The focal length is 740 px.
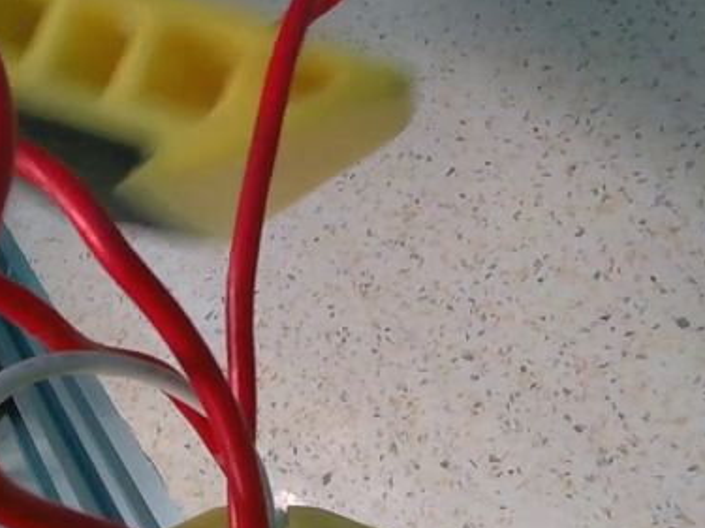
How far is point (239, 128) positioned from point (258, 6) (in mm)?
333

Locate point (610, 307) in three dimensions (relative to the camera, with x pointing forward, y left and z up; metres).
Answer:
(0.257, -0.085, -0.015)

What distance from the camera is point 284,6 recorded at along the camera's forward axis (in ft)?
1.265

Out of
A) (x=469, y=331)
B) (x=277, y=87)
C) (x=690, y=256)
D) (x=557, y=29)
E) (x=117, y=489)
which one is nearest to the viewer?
(x=277, y=87)

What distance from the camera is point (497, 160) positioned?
0.971ft

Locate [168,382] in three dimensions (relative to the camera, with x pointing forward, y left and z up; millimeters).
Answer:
(79, 20, -13)

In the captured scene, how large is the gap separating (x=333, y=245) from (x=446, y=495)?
11.4 centimetres

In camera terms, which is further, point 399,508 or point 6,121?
point 399,508

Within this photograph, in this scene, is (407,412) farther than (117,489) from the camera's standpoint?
No

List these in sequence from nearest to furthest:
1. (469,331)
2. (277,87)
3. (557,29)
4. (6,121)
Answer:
(6,121) < (277,87) < (469,331) < (557,29)

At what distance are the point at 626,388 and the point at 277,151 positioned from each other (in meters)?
0.194

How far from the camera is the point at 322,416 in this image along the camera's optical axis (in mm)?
296

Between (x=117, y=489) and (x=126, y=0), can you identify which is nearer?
(x=126, y=0)

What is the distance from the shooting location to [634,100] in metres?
0.277

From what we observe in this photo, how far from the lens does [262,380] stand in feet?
1.033

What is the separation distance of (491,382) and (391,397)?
1.52 inches

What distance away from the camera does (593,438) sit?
0.246m

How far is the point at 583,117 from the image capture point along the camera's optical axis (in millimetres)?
284

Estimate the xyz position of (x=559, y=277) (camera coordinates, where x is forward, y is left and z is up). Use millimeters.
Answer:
(269, -72, -5)

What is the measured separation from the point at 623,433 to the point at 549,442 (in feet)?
0.075

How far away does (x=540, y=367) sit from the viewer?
10.28 inches

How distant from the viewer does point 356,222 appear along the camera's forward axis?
318mm
